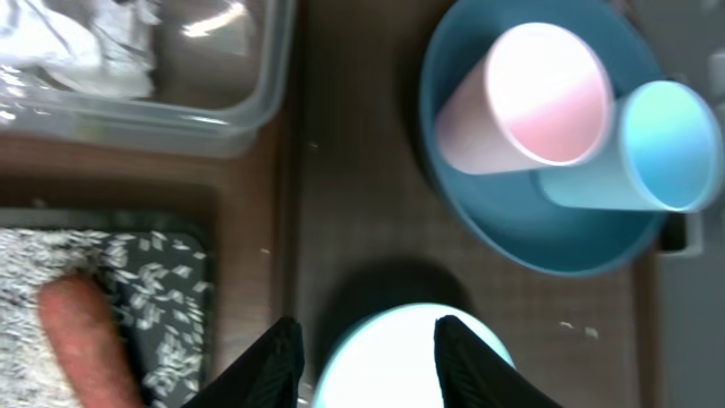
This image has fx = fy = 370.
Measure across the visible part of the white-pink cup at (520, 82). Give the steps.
True size ~ 7.0 cm
Endpoints: (515, 28), (529, 167)
Size in the image = sqrt((529 - 515)**2 + (167 - 28)**2) = 140 px
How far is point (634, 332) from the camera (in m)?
0.296
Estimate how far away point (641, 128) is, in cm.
24.3
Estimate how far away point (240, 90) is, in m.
0.230
